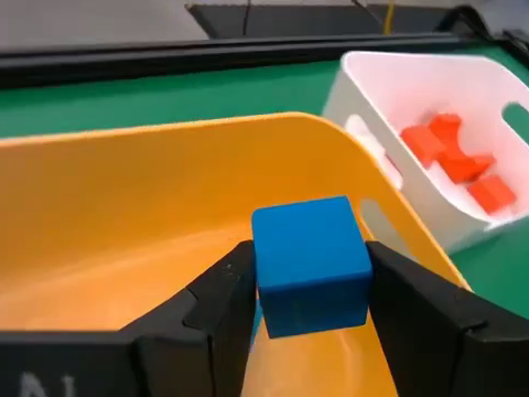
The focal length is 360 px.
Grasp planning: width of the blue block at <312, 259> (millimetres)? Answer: ~29mm
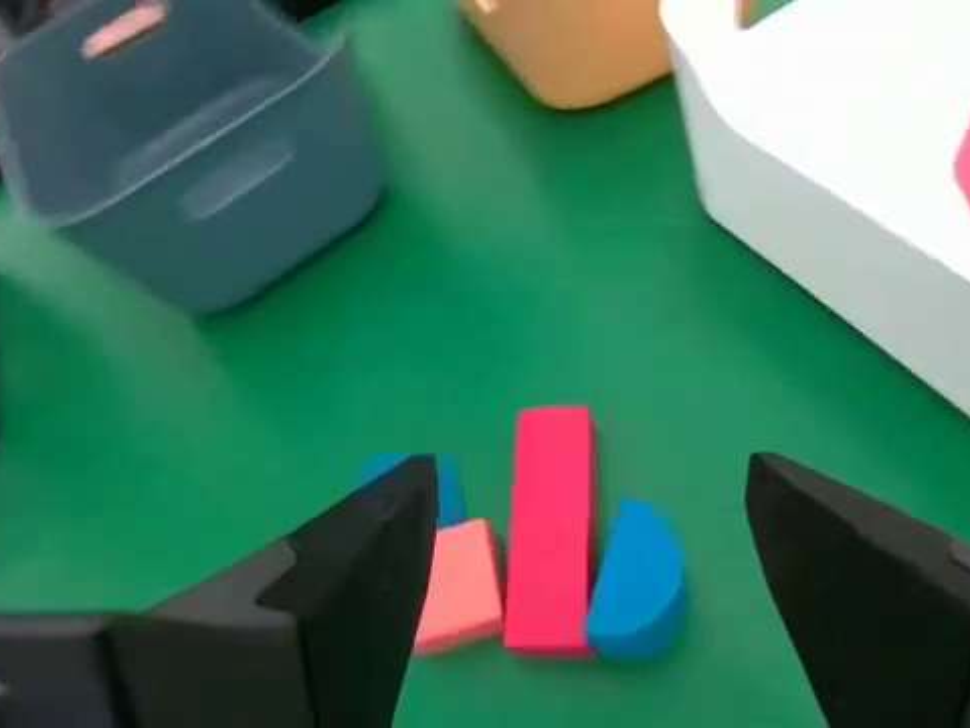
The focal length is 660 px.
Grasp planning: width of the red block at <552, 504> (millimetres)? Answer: ~24mm
